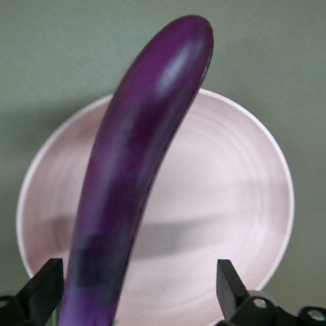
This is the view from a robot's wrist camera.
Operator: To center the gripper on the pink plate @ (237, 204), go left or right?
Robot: right
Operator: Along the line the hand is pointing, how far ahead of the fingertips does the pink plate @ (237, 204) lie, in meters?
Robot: 0.042
